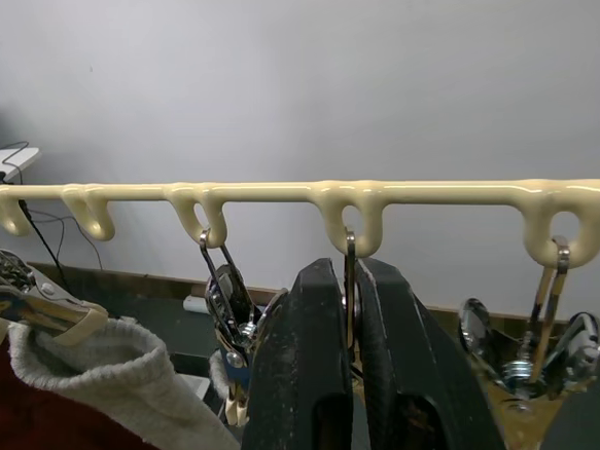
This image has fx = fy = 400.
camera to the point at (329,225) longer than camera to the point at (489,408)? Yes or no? yes
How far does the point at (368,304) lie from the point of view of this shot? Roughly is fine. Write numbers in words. eighty millimetres
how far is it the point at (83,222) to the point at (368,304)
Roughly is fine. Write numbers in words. one hundred seventeen millimetres
